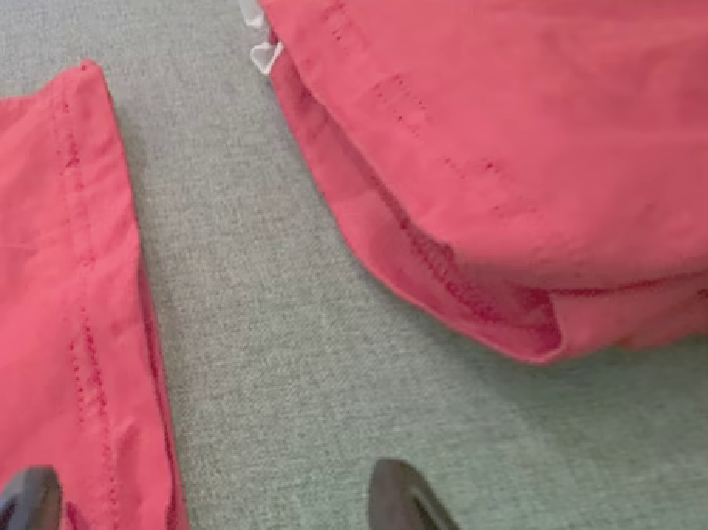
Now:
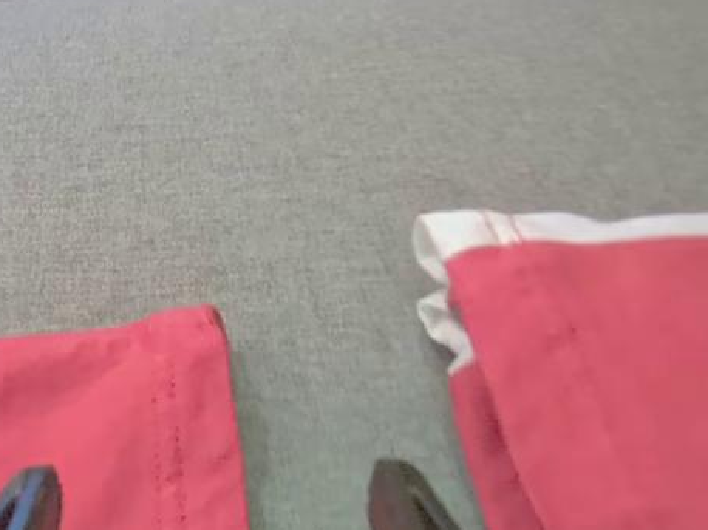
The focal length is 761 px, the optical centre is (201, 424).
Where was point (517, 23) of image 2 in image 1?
out of view
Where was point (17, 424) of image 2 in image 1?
out of view
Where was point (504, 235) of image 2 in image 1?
out of view
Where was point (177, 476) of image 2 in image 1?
[74, 161]
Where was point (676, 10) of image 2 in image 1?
out of view
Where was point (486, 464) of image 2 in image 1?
[300, 119]
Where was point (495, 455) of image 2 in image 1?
[305, 109]
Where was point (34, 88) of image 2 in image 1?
out of view
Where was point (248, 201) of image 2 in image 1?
[125, 30]
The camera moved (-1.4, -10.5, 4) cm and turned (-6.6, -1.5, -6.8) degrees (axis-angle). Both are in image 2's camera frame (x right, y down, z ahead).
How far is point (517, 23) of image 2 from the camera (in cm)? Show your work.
In image 1: out of view, so can't triangulate
Depth: about 24.9 cm
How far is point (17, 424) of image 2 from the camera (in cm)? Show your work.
In image 1: out of view, so can't triangulate
Depth: about 16.3 cm
